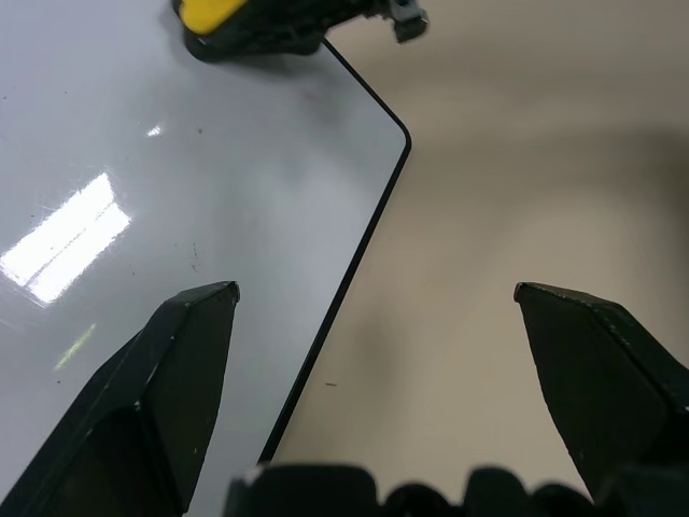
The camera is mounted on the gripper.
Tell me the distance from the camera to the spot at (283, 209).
about 19.5 centimetres

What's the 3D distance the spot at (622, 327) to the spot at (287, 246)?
about 14.3 centimetres

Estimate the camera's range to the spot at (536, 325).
about 9.7 centimetres

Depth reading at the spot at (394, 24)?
about 17.5 centimetres

